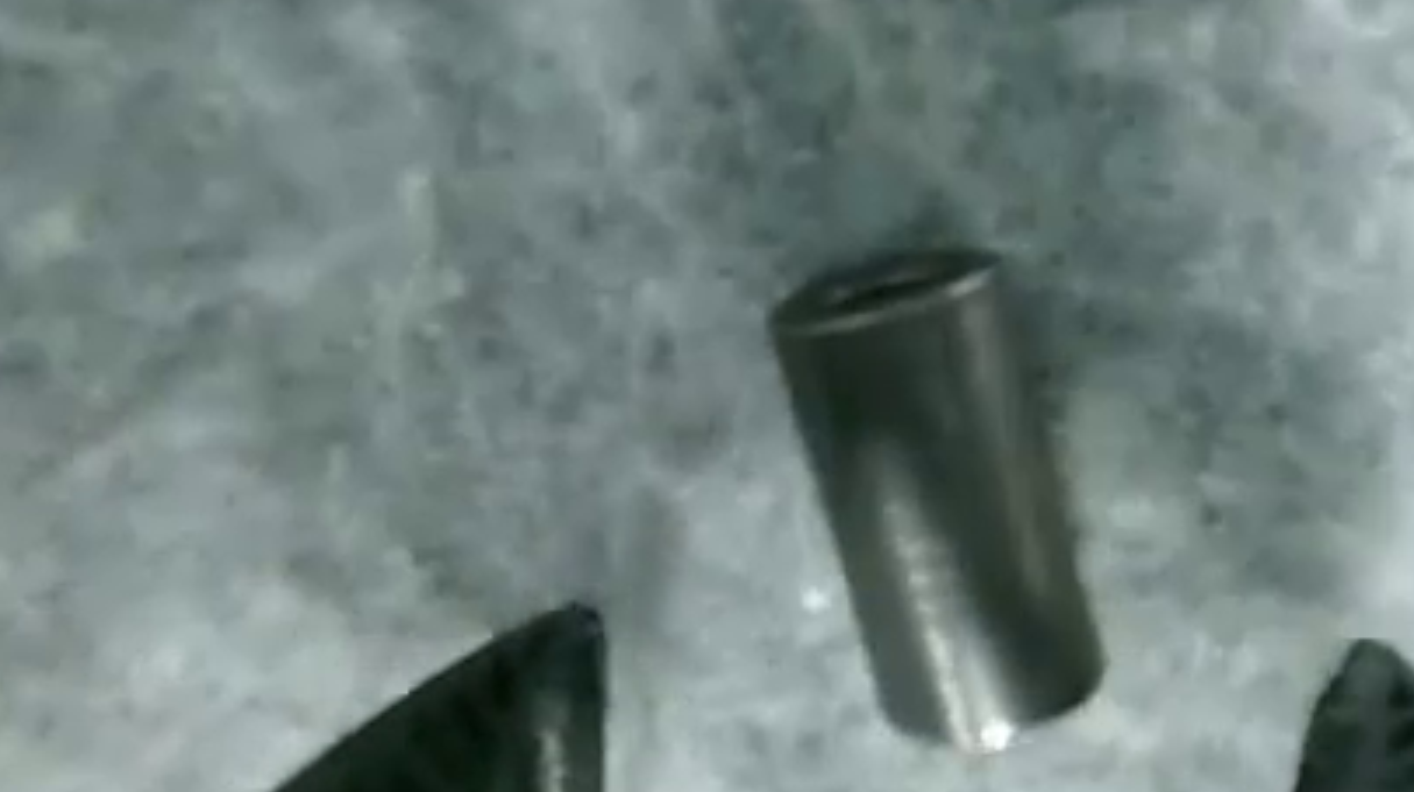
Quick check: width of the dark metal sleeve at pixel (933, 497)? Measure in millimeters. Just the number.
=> 18
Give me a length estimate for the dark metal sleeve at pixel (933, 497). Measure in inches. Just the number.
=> 1.5
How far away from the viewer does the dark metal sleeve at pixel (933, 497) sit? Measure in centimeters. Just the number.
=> 11.2
